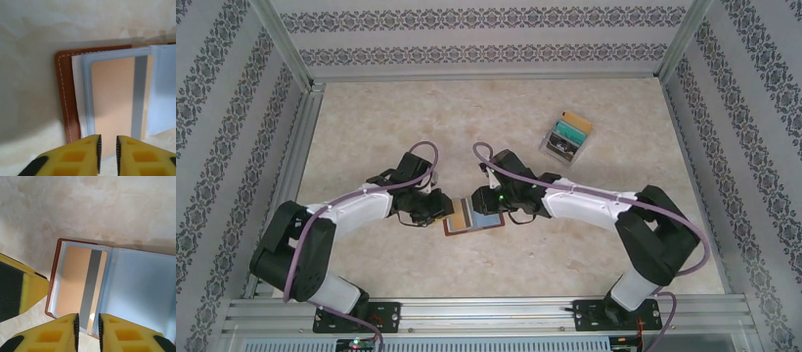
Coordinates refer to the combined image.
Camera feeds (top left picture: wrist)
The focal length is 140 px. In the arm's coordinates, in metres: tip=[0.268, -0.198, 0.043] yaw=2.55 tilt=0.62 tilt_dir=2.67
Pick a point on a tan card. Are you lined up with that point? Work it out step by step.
Tan card: at (112, 99)
Going straight down, the gripper lands at: (93, 125)
Offset right in the image ≈ 0.017 m
Offset up in the image ≈ 0.018 m
Image right, in the arm's axes = (cos(yaw), sin(yaw)) = (cos(2.55), sin(2.55)) = (-0.830, 0.558)
Image up, in the arm's axes = (-sin(yaw), cos(yaw)) = (-0.558, -0.830)
Move = offset right × image right + offset up × image up = 0.017 × (-0.830, 0.558) + 0.018 × (-0.558, -0.830) = (-0.024, -0.005) m
New position = tip + move = (0.268, -0.198) + (-0.024, -0.005) = (0.244, -0.203) m
Distance to move = √((-0.024)² + (-0.005)²) = 0.025 m
Lined up (within 0.02 m)? 0.025 ≥ 0.02, so no
